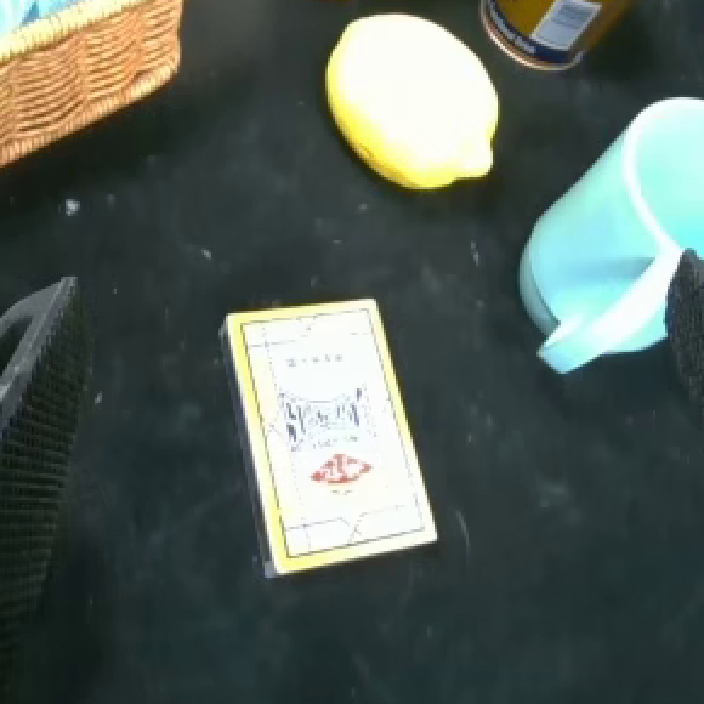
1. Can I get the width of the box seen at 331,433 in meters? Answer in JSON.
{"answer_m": 0.063}
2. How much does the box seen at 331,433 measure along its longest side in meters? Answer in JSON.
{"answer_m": 0.096}
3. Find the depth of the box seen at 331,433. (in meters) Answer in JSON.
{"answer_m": 0.291}
